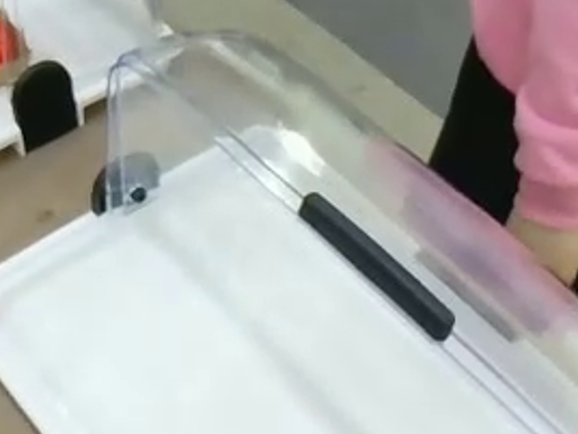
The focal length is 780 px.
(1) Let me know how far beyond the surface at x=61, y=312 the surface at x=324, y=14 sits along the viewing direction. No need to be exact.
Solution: 183cm.
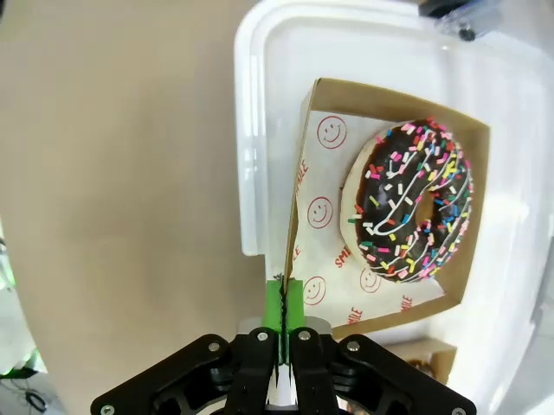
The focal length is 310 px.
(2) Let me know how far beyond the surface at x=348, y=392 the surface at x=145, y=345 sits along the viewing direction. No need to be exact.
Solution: 16cm.
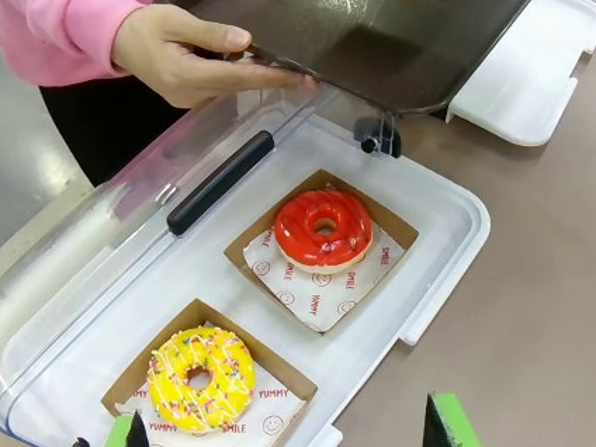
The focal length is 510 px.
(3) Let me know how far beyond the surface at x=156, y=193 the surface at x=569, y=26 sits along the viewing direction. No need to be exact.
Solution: 36cm.
